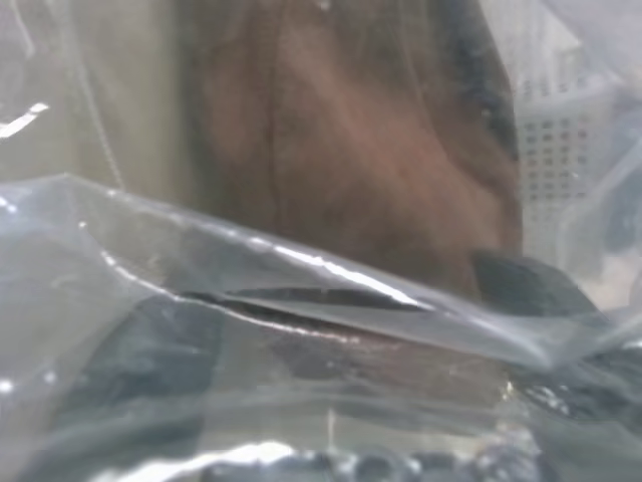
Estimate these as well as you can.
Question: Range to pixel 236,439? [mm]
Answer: 104

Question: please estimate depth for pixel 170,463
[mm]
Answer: 96

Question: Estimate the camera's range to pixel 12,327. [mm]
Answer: 124

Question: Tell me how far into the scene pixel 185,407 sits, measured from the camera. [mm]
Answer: 112

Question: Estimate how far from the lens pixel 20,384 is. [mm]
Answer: 115

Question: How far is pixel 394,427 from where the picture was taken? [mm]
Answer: 114

